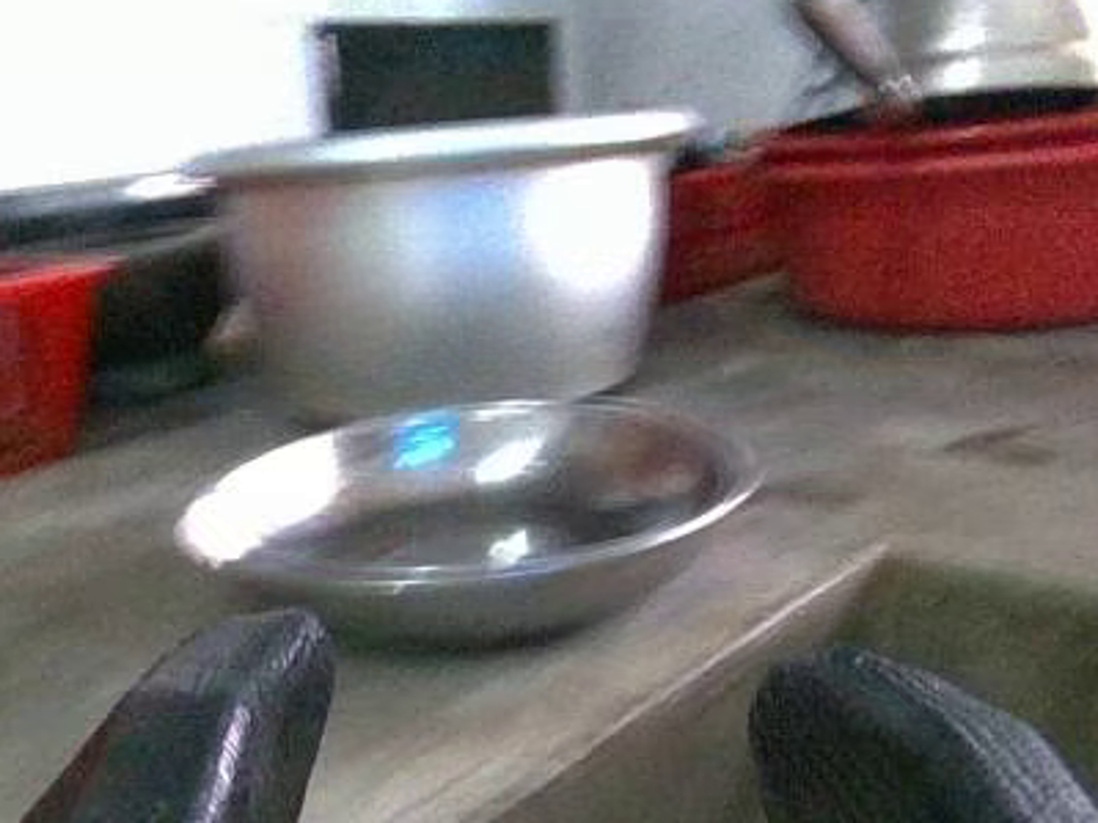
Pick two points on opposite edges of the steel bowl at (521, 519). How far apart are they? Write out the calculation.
Physical span ≈ 14.7 cm
Edge pixels: (186, 550), (743, 500)
Apparent span = √((743 - 186)² + (550 - 500)²) = 559 px
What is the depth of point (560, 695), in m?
0.264
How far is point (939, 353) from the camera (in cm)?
56.1
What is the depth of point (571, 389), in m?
0.506
